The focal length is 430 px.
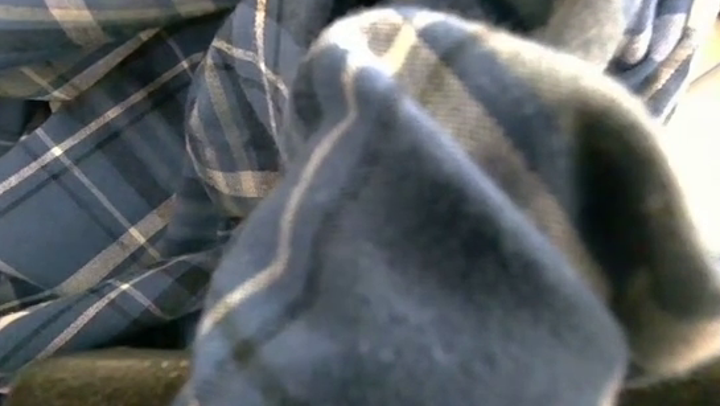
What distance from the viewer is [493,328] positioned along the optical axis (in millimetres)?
61

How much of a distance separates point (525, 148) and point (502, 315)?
25 mm

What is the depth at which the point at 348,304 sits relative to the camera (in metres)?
0.062

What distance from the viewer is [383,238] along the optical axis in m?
0.064

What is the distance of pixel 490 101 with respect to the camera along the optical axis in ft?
0.216

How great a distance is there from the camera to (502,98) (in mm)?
66

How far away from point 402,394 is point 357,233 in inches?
0.91

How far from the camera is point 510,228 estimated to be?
0.061 metres

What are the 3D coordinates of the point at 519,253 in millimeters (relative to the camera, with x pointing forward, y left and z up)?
(60, -22, -7)

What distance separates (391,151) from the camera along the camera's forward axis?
0.063 m

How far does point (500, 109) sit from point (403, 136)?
0.64 inches

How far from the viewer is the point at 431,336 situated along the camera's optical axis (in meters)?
0.061

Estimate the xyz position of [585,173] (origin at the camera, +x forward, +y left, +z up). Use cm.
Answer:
(6.5, -3.4, 0.4)

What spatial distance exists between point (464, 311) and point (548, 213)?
2.0cm

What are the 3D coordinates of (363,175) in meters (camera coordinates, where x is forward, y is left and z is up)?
(0.064, -0.001, 0.004)

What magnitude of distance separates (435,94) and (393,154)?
0.013 meters

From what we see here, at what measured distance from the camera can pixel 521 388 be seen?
0.196ft
